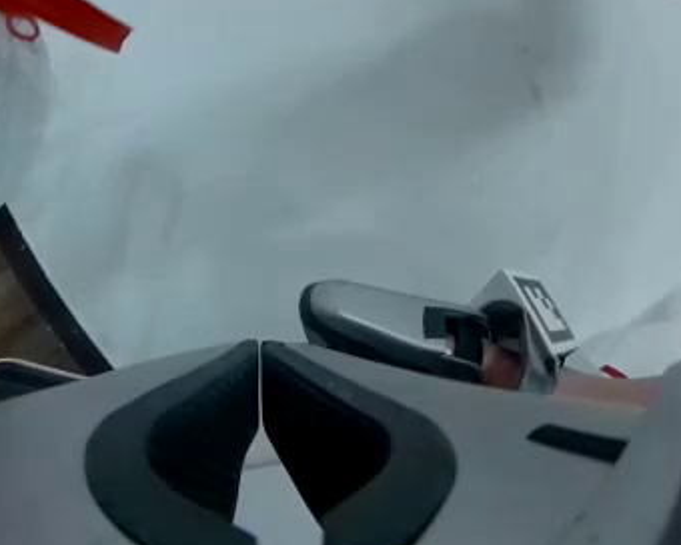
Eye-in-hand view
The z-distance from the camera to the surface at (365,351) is 17cm.
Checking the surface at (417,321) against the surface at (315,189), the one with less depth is the surface at (417,321).
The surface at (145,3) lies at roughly 23cm from the camera.
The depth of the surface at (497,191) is 41cm.
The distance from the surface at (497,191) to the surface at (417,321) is 32cm.
